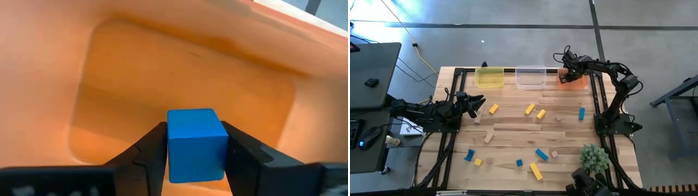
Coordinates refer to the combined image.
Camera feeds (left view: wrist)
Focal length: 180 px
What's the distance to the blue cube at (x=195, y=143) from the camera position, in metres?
0.08
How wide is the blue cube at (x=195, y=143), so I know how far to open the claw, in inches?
1
